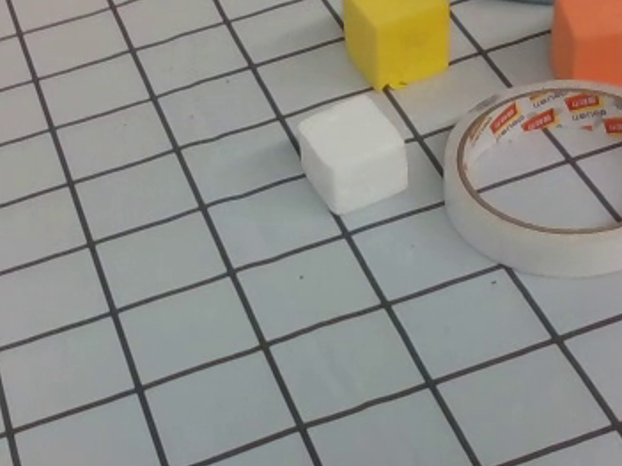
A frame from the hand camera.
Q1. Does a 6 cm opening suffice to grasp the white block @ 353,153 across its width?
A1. Yes.

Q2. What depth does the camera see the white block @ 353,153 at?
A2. 41.3 cm.

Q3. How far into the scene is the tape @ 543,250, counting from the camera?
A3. 39.0 cm.

